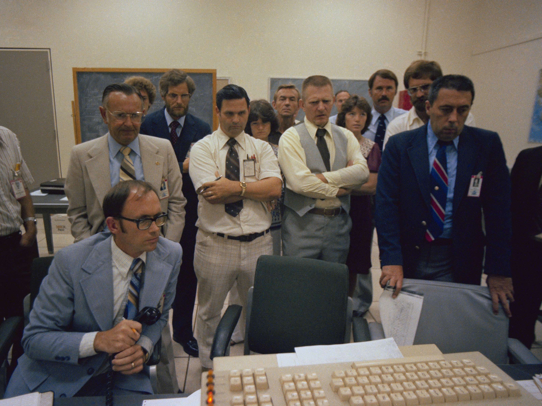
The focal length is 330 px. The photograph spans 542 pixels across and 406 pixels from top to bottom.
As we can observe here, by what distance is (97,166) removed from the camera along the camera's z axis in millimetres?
1695

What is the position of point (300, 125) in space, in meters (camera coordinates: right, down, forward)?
(0.19, -0.49, 2.12)

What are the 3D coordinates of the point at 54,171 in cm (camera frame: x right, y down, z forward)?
(-347, -51, 521)

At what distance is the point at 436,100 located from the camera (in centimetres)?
158

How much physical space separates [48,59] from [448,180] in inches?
222

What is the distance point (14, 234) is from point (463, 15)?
631cm

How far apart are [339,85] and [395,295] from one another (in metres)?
4.45

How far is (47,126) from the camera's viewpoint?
5.05 meters

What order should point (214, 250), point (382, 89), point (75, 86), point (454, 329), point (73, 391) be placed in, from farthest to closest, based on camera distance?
point (75, 86), point (382, 89), point (214, 250), point (454, 329), point (73, 391)

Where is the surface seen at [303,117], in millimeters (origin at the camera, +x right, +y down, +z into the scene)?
(493, -1327, 5109)

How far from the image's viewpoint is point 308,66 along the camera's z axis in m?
5.12

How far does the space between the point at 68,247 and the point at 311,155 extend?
1.38 m

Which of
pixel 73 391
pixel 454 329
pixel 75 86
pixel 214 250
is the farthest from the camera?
pixel 75 86

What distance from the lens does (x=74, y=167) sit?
1.70 metres

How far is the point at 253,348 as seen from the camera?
4.99 ft

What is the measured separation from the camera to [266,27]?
4.95 m

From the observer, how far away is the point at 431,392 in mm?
831

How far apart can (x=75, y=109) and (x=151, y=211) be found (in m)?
4.32

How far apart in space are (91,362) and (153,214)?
1.89ft

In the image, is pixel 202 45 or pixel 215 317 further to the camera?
pixel 202 45

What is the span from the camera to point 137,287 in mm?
1333

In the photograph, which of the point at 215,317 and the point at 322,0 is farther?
the point at 322,0

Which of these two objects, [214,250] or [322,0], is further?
[322,0]
